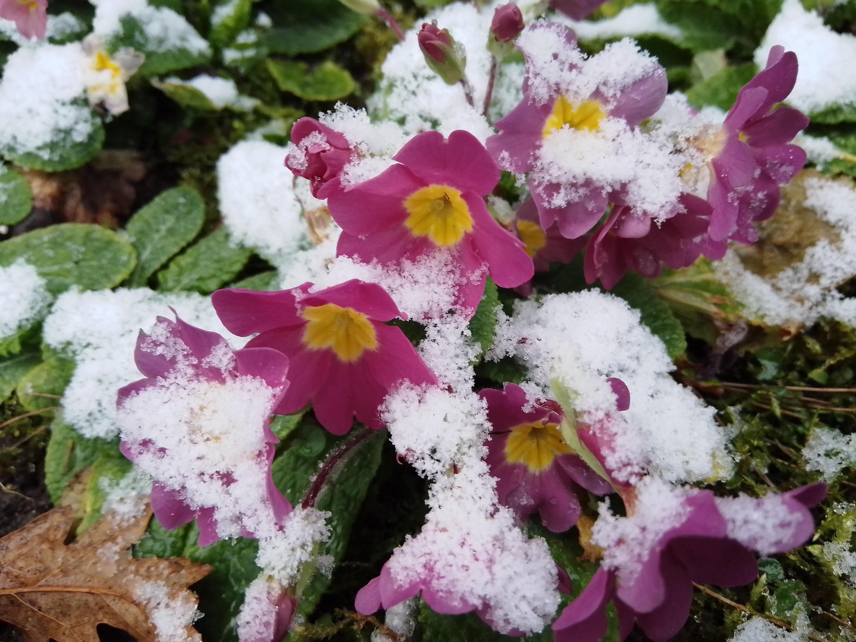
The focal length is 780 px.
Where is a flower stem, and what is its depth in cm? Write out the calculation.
Position in the image: (332, 466)
Opposite edges: (300, 505), (365, 427)
Span in the image = √((365 - 300)² + (505 - 427)²) = 102 px
True span ≈ 1.6 cm
Distance = focal length × true span / span in the image = 780 × 1.6 / 102 = 12.2 cm
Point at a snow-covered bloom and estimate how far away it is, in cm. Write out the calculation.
Position in the image: (204, 430)
Opposite edges: (177, 318), (230, 536)
Span in the image = √((230 - 177)² + (536 - 318)²) = 224 px
True span ≈ 3.3 cm
Distance = focal length × true span / span in the image = 780 × 3.3 / 224 = 11.5 cm
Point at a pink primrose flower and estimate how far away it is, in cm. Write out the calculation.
Position in the image: (211, 367)
Opposite edges: (192, 326), (208, 544)
Span in the image = √((208 - 192)² + (544 - 326)²) = 219 px
True span ≈ 3.2 cm
Distance = focal length × true span / span in the image = 780 × 3.2 / 219 = 11.4 cm
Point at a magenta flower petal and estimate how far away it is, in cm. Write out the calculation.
Position in the image: (451, 162)
Opposite edges: (401, 148), (497, 174)
Span in the image = √((497 - 401)² + (174 - 148)²) = 99 px
True span ≈ 1.4 cm
Distance = focal length × true span / span in the image = 780 × 1.4 / 99 = 11.0 cm
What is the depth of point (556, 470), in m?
0.122
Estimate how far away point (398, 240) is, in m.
0.123
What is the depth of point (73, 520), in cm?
13.5
